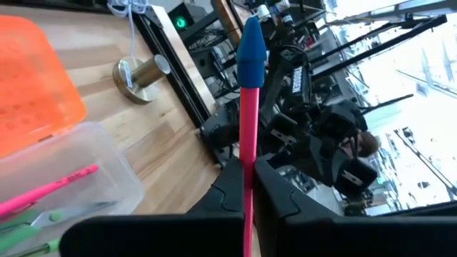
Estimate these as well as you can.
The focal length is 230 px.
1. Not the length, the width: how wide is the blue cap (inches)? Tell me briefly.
0.4 inches wide.
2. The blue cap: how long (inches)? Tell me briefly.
About 1.0 inches.
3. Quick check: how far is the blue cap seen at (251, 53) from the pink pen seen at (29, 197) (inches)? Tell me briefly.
10.9 inches
